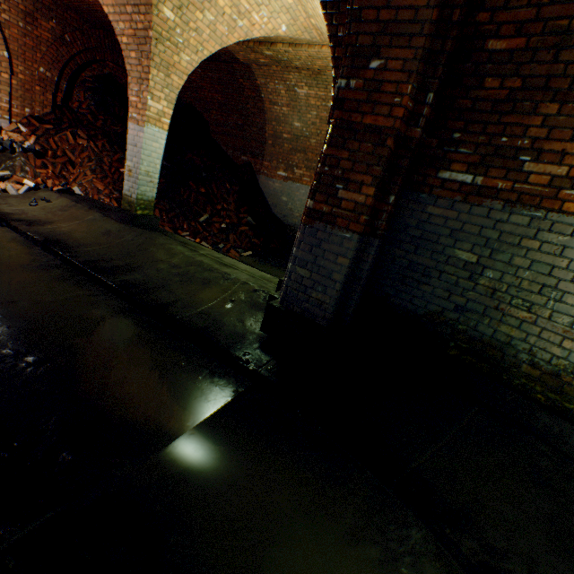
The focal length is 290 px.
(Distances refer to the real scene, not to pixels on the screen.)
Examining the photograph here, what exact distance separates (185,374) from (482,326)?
305 centimetres

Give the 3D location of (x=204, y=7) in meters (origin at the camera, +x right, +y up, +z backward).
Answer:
(-1.32, 4.45, -4.57)

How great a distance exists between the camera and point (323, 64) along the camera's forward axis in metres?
6.31

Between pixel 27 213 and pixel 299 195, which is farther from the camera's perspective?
pixel 299 195

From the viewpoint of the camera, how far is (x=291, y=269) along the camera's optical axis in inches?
134

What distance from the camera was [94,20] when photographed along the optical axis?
7879mm

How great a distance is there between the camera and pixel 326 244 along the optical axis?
3156 millimetres

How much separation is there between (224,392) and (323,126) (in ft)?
26.2

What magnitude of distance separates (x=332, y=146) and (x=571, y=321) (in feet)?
8.94

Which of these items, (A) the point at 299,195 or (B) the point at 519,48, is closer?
(B) the point at 519,48

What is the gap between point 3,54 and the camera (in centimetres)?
678

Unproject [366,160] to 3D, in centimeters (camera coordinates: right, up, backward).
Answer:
(79, 126, -285)

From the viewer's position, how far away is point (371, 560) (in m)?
1.68

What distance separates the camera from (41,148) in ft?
24.1

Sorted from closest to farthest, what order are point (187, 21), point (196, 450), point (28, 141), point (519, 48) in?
point (196, 450) → point (519, 48) → point (187, 21) → point (28, 141)

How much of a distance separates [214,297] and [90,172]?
6.37 metres

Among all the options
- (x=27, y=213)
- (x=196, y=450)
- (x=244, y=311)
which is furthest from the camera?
(x=27, y=213)

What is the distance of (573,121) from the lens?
7.98 ft

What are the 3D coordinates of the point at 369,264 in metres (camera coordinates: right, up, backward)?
(0.96, 0.26, -3.31)

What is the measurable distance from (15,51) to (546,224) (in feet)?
37.0

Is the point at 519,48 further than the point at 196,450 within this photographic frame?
Yes

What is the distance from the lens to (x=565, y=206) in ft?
8.28

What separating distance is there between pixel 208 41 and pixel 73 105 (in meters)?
6.26
